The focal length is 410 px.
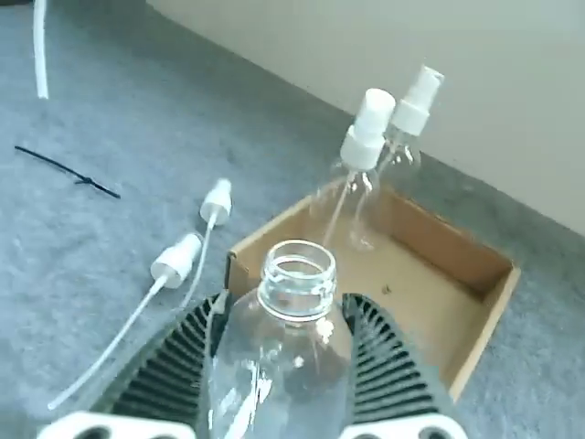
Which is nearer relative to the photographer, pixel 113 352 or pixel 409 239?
pixel 113 352

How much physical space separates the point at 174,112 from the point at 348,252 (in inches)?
9.86

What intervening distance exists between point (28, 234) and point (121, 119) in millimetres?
167

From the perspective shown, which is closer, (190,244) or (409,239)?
(190,244)

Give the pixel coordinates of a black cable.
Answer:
[69, 169]

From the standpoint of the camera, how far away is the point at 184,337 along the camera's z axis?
3.90 inches

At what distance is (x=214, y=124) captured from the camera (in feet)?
1.449

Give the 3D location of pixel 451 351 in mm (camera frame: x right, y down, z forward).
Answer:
(103, 91, 286)

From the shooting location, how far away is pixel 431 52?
433 mm

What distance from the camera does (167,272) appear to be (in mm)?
270

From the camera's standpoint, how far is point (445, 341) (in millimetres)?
291

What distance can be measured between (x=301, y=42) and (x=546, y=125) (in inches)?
11.67

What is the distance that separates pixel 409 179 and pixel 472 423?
0.164 meters

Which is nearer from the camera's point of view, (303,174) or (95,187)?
(95,187)

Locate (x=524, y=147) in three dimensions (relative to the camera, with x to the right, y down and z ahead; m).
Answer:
(0.226, -0.074, 0.422)

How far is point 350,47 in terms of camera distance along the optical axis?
1.586 ft

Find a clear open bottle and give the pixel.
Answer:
(292,351)

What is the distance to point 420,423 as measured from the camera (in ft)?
0.237

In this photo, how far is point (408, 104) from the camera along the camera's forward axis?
0.271 m
